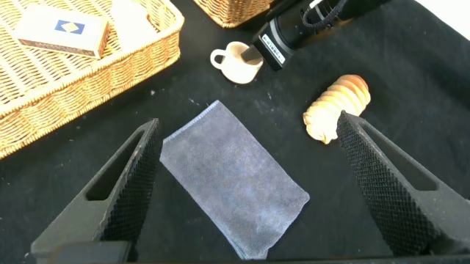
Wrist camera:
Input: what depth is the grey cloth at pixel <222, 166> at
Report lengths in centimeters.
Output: about 29.6 centimeters
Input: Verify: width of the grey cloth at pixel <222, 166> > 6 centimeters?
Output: yes
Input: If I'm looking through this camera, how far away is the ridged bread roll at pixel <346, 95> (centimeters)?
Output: about 36.6 centimeters
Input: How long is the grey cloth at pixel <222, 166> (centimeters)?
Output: about 17.8 centimeters
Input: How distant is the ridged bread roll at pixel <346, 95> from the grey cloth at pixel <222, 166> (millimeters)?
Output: about 225 millimeters
